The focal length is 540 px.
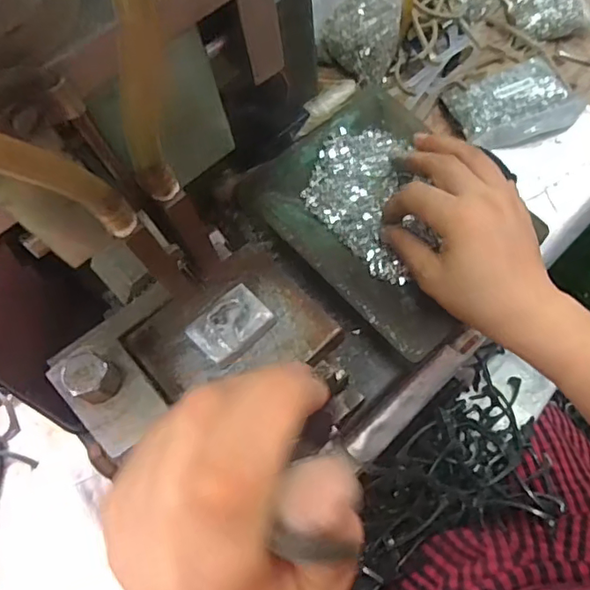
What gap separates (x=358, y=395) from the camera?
37.7 cm

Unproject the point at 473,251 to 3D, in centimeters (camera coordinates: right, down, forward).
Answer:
(11.3, -2.8, 32.8)

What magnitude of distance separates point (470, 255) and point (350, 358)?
0.414 ft

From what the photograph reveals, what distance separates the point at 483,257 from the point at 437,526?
0.296m

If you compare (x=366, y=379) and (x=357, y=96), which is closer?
(x=366, y=379)

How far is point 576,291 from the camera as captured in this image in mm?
1767

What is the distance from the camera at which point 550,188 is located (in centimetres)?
51.6

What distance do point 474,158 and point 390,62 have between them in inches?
10.24

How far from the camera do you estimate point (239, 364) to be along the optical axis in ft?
0.852

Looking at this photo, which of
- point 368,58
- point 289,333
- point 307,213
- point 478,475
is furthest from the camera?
point 368,58

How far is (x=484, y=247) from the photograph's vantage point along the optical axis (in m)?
0.325

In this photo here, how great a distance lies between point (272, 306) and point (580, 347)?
0.636 feet

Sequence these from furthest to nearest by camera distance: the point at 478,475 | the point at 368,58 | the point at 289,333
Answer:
the point at 368,58, the point at 478,475, the point at 289,333

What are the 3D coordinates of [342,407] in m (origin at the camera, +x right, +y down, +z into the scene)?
(0.034, 0.077, 0.367)

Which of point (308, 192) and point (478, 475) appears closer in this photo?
point (308, 192)

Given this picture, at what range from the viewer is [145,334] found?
276mm

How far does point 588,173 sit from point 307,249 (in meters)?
0.331

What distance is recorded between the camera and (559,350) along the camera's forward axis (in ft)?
1.045

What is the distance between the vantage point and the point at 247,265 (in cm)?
28.4

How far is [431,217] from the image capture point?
34.0 centimetres

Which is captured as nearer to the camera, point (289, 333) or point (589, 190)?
point (289, 333)

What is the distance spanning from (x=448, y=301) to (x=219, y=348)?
17.0 cm

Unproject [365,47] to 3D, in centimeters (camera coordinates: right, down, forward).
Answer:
(7.4, -25.2, 54.9)
